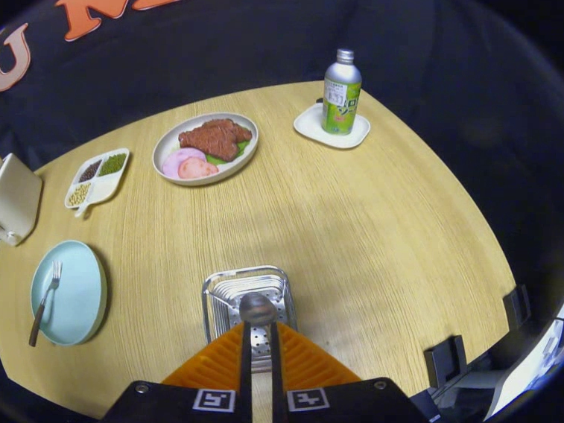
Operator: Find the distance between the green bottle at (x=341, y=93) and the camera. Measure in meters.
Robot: 0.355 m
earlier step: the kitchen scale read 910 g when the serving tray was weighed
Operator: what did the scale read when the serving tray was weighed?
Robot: 910 g
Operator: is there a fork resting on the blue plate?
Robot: yes, there's a fork lying on it.
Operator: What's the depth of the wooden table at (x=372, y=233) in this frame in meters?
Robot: 0.324 m
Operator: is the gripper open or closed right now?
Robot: looks closed
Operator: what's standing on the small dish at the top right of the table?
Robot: a green and silver bottle
